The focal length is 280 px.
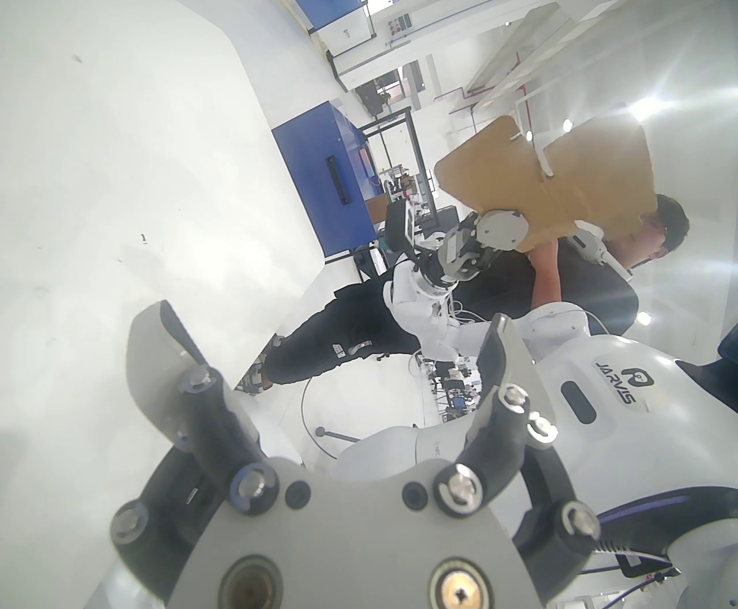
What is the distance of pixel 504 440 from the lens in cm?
7.1

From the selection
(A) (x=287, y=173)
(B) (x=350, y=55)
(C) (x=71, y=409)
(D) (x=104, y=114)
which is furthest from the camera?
(B) (x=350, y=55)

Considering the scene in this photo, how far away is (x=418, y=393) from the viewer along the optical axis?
15.926 ft

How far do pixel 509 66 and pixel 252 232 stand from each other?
8.15 meters

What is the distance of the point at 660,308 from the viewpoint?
361.6 centimetres

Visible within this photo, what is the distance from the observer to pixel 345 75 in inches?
211.93

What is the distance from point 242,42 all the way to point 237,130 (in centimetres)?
255.8

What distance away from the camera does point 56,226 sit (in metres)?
0.22

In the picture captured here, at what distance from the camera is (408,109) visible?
175.1cm

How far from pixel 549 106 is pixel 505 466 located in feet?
25.59

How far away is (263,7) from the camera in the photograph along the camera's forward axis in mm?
2792

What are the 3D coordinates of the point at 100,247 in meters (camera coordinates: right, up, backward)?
(-0.248, 0.055, -0.251)

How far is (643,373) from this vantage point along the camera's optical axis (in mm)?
338

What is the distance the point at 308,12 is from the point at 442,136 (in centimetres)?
395.2

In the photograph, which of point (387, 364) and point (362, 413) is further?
point (387, 364)

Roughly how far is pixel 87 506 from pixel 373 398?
9.235ft

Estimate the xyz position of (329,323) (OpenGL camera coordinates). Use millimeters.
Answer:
(-107, -72, -1026)

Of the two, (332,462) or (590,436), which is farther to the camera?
(332,462)

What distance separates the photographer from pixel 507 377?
9.3cm

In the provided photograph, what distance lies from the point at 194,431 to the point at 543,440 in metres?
0.10

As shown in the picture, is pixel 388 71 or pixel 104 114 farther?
pixel 388 71

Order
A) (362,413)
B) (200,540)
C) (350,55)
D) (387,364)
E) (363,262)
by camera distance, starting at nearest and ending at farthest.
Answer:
(200,540) < (362,413) < (363,262) < (387,364) < (350,55)

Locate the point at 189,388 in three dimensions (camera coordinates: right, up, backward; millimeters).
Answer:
(-46, -23, -73)
